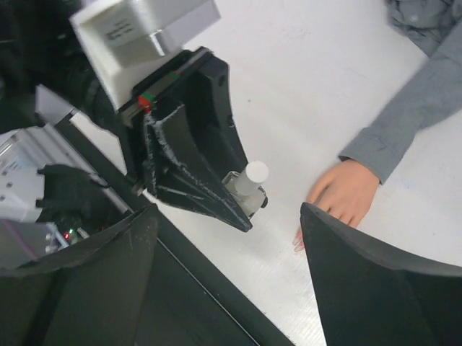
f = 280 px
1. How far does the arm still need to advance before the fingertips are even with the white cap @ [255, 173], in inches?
about 1.4 in
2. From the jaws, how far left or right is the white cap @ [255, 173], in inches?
right by 0.7 in
